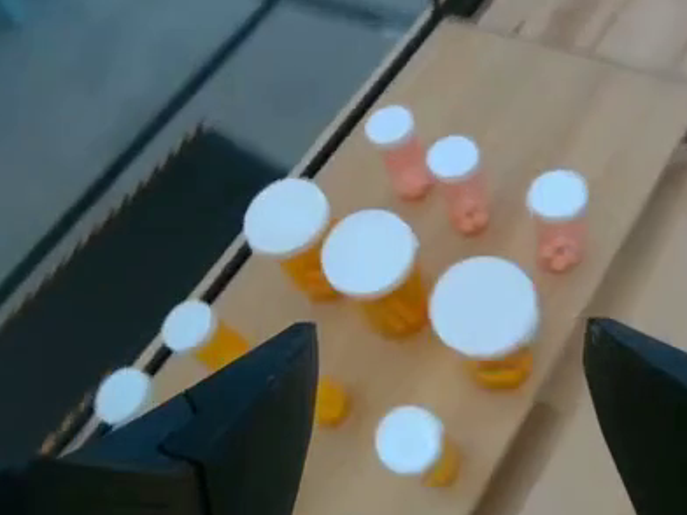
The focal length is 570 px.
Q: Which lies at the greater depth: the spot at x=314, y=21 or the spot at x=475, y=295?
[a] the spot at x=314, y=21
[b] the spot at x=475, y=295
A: a
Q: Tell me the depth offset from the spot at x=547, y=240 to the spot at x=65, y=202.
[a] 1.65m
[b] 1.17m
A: a
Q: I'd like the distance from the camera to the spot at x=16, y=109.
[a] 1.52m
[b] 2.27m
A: b
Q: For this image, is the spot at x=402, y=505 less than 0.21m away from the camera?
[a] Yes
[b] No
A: b
